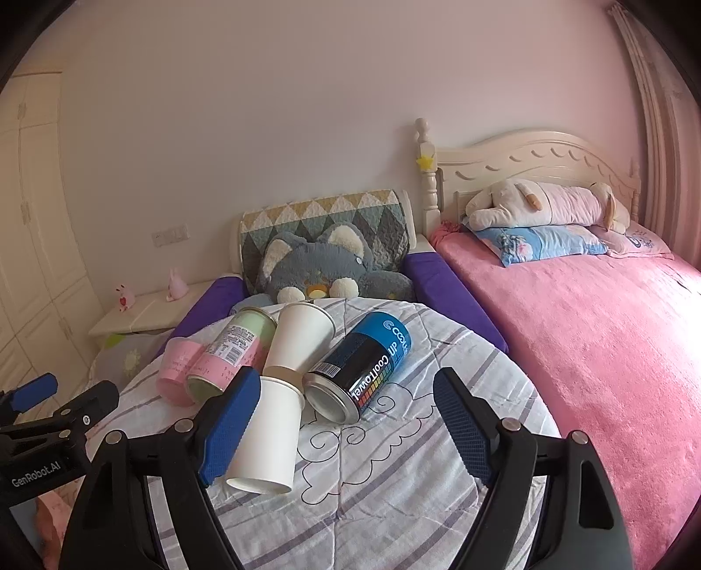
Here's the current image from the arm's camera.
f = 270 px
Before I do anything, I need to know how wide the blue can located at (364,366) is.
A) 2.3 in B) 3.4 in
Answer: A) 2.3 in
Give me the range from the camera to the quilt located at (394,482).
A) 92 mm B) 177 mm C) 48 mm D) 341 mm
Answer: B) 177 mm
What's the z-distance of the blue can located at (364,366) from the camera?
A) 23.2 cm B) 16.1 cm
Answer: A) 23.2 cm
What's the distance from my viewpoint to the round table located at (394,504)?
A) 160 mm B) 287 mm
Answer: A) 160 mm
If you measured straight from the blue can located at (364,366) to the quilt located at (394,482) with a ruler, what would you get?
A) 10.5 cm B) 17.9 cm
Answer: A) 10.5 cm
